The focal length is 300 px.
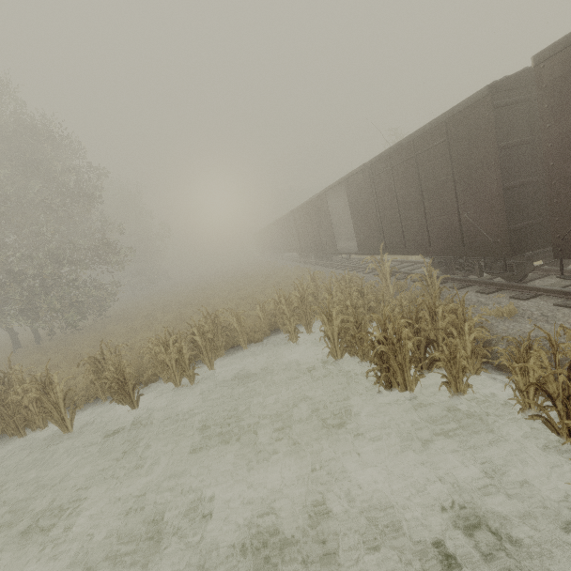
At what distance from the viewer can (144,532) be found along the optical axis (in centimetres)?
468

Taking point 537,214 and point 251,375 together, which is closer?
point 537,214

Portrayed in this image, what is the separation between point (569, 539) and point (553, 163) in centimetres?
574

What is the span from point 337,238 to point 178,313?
14048mm

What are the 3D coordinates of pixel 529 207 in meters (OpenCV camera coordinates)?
(5.48, -1.76, 6.88)

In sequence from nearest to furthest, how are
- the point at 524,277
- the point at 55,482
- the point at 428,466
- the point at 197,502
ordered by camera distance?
the point at 428,466 → the point at 197,502 → the point at 55,482 → the point at 524,277

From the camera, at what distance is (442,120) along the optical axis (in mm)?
7632

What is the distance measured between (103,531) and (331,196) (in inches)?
870

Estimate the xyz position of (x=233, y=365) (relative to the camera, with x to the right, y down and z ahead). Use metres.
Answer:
(-1.72, 2.64, 9.81)

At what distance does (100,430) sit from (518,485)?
891cm

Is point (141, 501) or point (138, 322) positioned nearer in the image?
point (141, 501)

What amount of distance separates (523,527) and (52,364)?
52.9ft

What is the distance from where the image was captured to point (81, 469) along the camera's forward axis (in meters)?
6.55

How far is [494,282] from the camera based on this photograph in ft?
27.5

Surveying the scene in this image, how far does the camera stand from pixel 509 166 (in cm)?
667

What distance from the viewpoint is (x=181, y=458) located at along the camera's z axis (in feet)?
20.2

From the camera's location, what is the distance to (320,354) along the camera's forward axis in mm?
9232

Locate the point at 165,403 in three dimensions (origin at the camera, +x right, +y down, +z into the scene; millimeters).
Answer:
(-3400, 3347, 8426)

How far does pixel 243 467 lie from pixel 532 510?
4.26 meters

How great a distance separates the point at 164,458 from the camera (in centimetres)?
626

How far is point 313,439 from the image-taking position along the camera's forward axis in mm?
5842

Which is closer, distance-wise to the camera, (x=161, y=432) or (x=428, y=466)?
(x=428, y=466)

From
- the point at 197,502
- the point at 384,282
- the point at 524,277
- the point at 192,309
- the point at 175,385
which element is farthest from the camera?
the point at 192,309
